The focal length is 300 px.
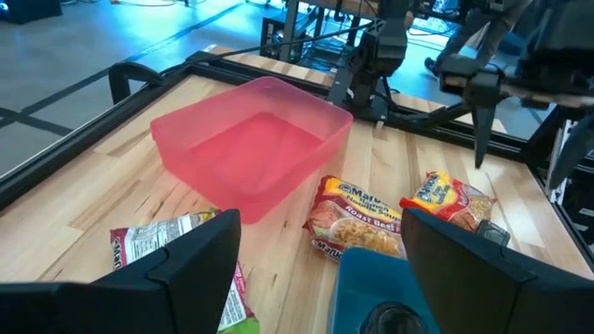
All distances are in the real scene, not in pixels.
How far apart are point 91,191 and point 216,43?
117.76 inches

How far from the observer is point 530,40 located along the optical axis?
0.854 ft

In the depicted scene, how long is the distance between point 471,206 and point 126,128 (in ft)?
1.720

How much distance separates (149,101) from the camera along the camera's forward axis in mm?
534

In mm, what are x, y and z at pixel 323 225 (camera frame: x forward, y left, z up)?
(332, -27, -62)

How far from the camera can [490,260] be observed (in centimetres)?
6.7

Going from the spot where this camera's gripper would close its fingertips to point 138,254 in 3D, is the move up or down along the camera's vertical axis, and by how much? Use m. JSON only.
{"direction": "down", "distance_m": 0.058}

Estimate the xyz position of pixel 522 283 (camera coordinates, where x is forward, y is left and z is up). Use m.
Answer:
(0.058, -0.044, -0.022)

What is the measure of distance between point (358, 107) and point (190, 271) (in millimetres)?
581

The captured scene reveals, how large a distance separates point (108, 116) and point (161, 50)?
101.76 inches

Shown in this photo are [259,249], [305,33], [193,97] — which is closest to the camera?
[259,249]

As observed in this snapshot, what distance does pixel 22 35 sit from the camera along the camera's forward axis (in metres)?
2.446

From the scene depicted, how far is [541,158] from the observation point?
0.573 m

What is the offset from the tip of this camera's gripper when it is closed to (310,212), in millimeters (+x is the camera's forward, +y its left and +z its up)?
(256, -4, -33)

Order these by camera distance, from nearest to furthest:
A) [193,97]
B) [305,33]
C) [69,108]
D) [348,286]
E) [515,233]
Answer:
[348,286] < [515,233] < [193,97] < [69,108] < [305,33]

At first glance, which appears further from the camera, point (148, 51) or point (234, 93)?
point (148, 51)

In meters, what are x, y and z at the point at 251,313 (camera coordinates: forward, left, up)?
(0.263, 0.042, -0.126)

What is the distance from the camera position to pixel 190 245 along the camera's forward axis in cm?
7.4

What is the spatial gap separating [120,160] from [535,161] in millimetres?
732

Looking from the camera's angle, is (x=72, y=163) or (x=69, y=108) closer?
(x=72, y=163)

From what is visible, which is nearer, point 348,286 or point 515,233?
point 348,286

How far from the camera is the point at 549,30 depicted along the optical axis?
22.8 centimetres

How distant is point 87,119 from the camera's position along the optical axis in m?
1.786

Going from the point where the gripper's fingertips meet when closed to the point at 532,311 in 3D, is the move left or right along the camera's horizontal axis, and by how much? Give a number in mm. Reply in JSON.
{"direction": "right", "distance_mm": 34}

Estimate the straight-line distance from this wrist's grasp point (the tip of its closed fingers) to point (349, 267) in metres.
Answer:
0.211

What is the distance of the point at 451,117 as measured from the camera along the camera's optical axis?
1.917ft

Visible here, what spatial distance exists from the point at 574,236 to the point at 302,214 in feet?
1.399
